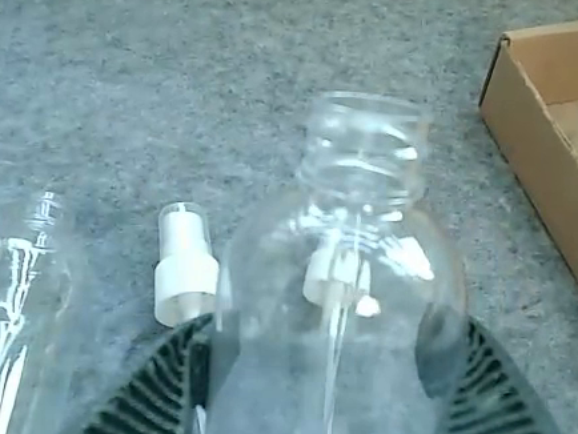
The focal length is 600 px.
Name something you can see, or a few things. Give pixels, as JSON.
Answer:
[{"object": "open bottle", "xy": [342, 248]}]

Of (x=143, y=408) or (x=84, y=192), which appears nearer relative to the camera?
(x=143, y=408)

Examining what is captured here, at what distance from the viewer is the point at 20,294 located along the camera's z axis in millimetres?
213

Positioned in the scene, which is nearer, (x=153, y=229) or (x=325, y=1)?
(x=153, y=229)

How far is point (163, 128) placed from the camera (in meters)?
0.263

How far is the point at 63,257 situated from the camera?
222mm

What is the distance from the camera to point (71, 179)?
0.805ft

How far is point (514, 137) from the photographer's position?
0.781 feet

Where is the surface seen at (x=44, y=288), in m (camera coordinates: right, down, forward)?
(-0.085, 0.025, 0.215)

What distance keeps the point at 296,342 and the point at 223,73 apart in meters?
0.206

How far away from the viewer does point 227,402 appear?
10.9 centimetres

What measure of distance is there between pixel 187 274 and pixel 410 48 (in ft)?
0.568

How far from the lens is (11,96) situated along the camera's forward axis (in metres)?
0.276

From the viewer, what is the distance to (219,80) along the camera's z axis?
0.283 metres

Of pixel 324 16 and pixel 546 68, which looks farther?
pixel 324 16

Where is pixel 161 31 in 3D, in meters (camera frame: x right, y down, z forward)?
(-0.064, -0.094, 0.306)

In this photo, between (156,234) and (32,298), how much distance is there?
0.153ft

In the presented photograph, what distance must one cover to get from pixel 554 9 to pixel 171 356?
0.299 m
